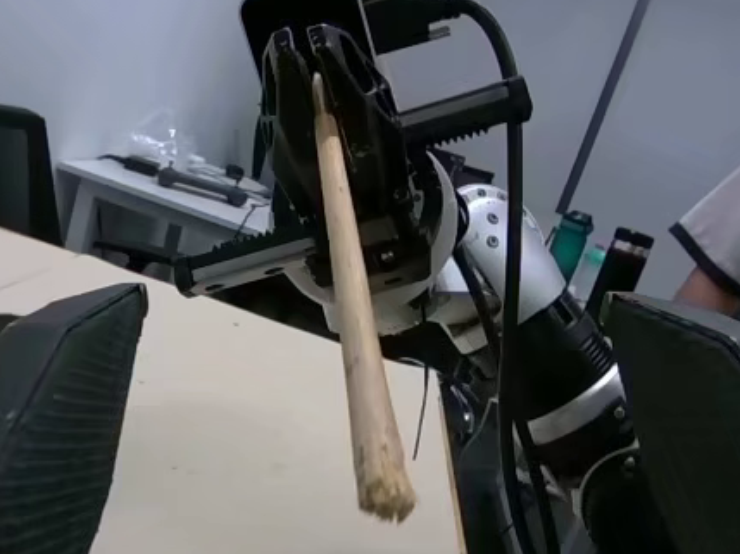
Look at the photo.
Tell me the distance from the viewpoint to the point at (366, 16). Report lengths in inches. Approx. 9.3 inches.
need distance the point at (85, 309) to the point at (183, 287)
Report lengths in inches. Approx. 5.2 inches.
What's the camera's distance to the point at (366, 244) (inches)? Approx. 8.3 inches.
